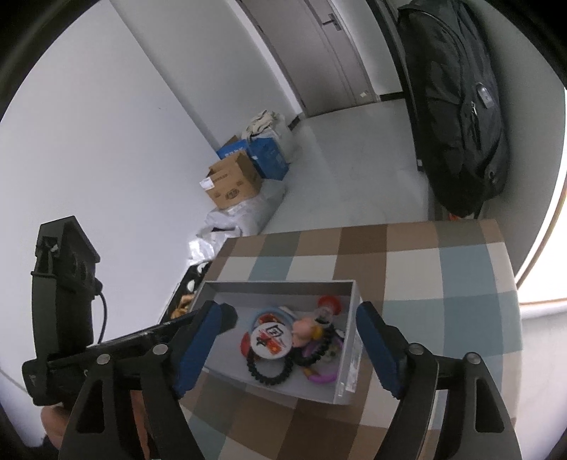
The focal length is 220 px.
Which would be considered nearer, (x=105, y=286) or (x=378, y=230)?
(x=378, y=230)

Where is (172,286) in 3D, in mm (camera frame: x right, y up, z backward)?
(-600, -206, -998)

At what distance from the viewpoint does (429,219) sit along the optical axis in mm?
700

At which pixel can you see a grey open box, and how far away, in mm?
(346,357), 131 mm

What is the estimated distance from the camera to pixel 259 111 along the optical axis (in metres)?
1.621

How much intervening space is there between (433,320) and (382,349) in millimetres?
133

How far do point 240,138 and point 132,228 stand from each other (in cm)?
98.2

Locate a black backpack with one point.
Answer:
(457, 106)

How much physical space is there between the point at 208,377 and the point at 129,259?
0.869 metres

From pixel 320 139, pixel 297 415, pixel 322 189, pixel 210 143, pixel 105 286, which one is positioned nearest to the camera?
pixel 297 415

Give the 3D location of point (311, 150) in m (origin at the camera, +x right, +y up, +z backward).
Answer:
(0.167, 0.722, -1.527)

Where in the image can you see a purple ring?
(321, 377)

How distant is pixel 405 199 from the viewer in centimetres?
82.1

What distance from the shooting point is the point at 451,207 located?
14.30 inches

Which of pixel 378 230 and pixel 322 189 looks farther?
pixel 322 189

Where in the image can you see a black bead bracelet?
[269, 372]

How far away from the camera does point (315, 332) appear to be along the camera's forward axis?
0.615ft

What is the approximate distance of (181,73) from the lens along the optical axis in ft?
3.087

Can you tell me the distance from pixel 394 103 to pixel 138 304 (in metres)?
2.521

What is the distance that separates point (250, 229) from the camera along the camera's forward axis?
1068 mm

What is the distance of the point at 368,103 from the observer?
181.9cm
